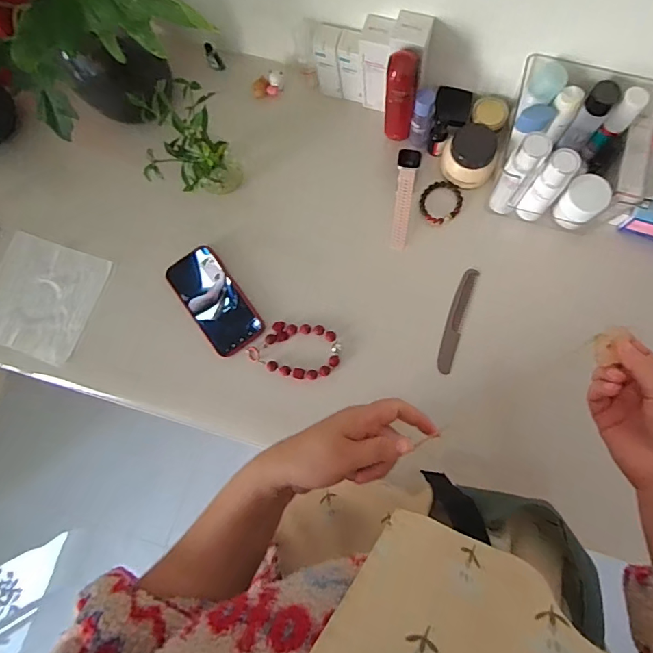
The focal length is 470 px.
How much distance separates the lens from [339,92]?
2.389 ft

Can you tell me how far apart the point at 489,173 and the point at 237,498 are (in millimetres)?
568

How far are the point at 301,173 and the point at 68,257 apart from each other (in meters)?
0.387

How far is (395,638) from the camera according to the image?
0.274 meters

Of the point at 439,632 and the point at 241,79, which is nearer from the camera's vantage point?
the point at 439,632

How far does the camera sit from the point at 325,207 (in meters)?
0.751

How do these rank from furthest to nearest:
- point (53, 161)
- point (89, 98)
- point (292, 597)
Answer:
1. point (53, 161)
2. point (89, 98)
3. point (292, 597)

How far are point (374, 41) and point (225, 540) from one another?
2.002 feet

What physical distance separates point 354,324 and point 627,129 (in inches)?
19.03

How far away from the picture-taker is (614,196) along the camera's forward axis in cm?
60.3

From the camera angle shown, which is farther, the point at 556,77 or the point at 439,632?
the point at 556,77

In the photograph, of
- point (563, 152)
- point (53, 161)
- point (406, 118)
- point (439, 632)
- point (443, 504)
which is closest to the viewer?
point (439, 632)

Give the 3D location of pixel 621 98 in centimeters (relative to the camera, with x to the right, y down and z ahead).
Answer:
(38.9, -30.0, 55.6)

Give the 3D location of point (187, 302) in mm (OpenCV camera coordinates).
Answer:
(-201, -40, 713)

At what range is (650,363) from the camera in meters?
0.376

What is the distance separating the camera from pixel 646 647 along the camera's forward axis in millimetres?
337

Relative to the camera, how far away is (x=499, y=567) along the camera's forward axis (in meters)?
0.343

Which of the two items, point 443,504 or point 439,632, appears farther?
point 443,504

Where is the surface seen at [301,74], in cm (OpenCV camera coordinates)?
(-3.9, -41.6, 74.3)

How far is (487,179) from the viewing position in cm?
68.8

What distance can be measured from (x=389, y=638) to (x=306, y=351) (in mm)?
444

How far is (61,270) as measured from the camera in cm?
76.0

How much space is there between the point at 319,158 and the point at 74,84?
1.211ft
